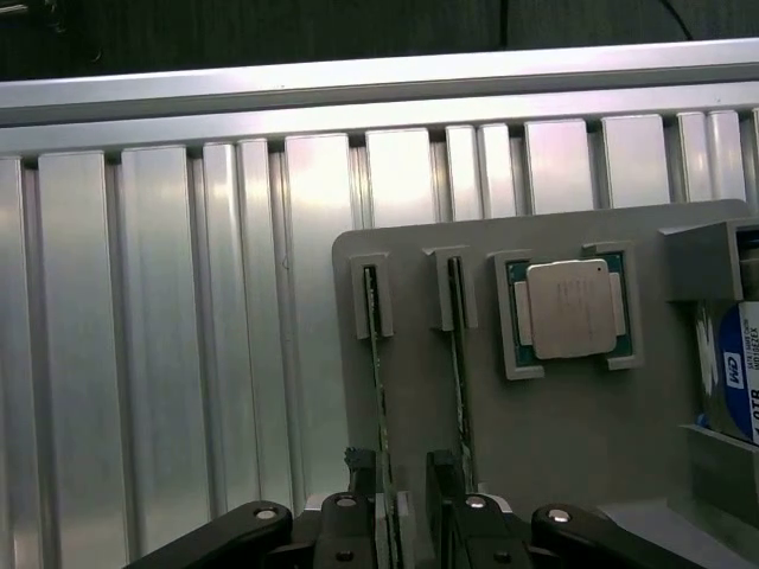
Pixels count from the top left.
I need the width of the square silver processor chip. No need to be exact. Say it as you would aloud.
Four centimetres.

